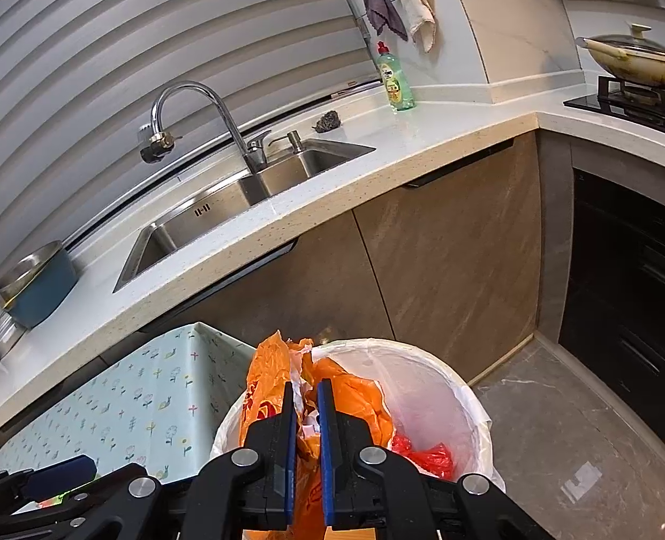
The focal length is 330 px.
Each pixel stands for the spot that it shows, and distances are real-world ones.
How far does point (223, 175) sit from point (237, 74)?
0.342m

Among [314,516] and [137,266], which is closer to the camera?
[314,516]

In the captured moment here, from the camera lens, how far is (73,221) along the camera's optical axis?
85.3 cm

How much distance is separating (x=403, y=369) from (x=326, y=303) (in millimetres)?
286

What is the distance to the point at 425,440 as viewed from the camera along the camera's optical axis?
0.345m

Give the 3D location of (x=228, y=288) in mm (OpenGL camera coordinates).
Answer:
(-165, -27, -512)

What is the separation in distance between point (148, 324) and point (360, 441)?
0.495 m

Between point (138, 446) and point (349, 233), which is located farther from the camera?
point (349, 233)

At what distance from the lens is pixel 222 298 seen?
514 millimetres

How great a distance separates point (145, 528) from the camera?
4.2 centimetres

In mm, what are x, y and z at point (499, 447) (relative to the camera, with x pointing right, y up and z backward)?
(502, -496, -777)

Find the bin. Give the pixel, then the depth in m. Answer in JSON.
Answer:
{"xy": [456, 379], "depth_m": 0.270}

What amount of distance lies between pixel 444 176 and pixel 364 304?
0.291 meters

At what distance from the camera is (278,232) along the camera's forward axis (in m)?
0.495

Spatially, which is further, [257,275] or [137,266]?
[137,266]

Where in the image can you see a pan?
(637, 63)

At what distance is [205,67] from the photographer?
843 millimetres

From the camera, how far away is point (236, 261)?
48.7 cm

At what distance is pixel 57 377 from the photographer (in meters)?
0.426

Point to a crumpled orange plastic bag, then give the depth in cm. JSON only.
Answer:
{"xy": [264, 379], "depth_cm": 13.4}
